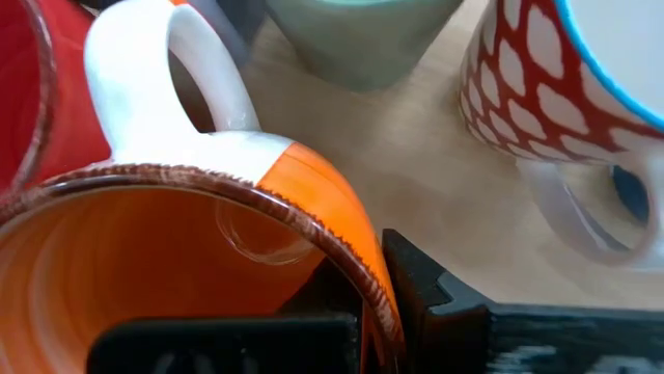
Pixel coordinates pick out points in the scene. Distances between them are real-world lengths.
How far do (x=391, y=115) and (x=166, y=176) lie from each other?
0.14 meters

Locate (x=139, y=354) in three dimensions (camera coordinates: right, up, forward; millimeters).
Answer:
(-21, -18, 35)

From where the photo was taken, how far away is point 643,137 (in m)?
0.07

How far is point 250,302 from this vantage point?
125 millimetres

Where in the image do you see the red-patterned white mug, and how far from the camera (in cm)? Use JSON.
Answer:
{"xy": [519, 83], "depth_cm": 9.4}

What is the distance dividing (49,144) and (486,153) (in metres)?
0.17

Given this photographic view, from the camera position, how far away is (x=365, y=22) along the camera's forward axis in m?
0.09

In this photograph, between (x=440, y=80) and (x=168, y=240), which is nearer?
(x=168, y=240)

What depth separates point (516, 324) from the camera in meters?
0.04

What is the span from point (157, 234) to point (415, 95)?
13.6cm

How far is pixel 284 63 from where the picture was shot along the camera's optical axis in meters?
0.18

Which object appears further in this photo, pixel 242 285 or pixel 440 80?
pixel 440 80

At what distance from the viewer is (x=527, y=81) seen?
9.0 centimetres

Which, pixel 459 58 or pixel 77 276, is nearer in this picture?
pixel 77 276

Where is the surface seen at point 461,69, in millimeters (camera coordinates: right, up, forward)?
(59, 57, 161)

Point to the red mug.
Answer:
[21,95]

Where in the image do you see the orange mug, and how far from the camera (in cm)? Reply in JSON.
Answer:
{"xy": [188, 271], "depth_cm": 12.2}

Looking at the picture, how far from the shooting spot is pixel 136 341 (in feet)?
0.11

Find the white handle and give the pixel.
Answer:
[209,73]

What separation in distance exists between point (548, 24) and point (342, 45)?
0.06 metres

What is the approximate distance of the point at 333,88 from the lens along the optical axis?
0.18m
